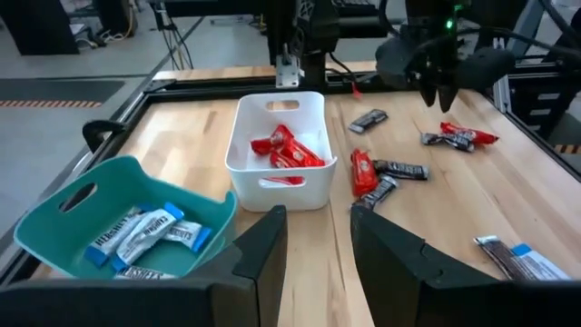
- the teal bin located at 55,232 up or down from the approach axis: Down
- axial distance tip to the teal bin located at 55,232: 7in
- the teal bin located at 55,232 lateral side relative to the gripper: Left
